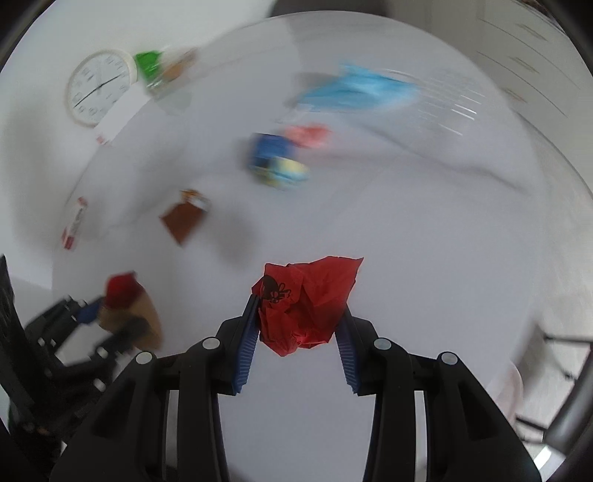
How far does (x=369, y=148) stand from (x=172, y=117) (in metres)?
0.404

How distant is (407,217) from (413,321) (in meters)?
0.090

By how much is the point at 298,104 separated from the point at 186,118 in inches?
9.02

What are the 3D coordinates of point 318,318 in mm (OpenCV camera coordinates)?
(11, 34, 103)

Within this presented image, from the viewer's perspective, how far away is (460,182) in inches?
7.03

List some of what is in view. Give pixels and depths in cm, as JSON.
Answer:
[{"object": "crumpled red paper", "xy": [308, 300], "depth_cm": 10.5}]

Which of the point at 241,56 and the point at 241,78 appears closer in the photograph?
the point at 241,78

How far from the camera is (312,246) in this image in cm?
20.3

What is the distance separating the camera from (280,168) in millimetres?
200

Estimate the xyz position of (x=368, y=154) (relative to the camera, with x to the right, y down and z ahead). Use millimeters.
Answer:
(75, -94, 215)

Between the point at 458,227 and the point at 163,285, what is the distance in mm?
321

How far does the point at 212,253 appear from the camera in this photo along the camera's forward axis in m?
0.231

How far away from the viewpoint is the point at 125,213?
314 millimetres

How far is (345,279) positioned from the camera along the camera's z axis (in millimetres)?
110

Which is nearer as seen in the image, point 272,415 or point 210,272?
point 272,415

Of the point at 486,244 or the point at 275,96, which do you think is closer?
the point at 486,244

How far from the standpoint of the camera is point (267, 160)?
20.8 cm

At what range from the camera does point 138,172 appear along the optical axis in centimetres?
34.2
